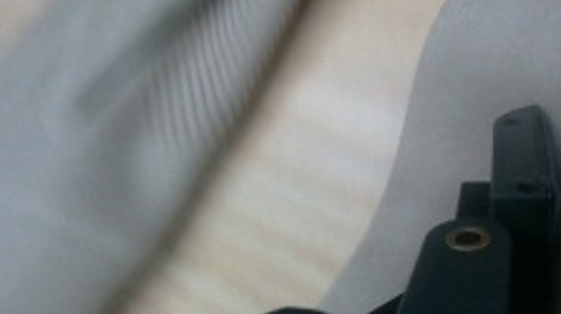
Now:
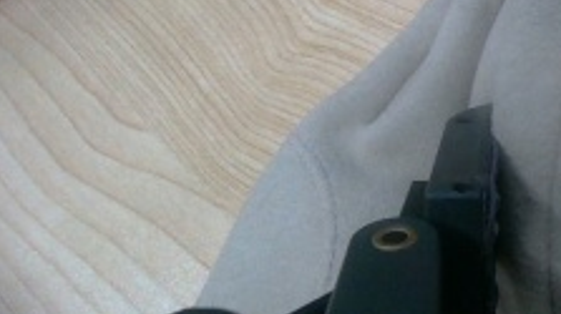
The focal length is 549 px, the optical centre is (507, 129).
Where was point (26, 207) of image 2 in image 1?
out of view
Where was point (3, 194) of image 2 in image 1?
out of view
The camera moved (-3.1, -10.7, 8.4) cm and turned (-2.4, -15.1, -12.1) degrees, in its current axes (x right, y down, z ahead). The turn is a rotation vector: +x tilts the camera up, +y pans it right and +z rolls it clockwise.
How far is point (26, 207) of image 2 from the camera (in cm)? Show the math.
Match in image 1: out of view, so can't triangulate
Estimated depth ≈ 15.0 cm
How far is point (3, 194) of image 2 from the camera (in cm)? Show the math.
Match in image 1: out of view, so can't triangulate
Estimated depth ≈ 15.3 cm
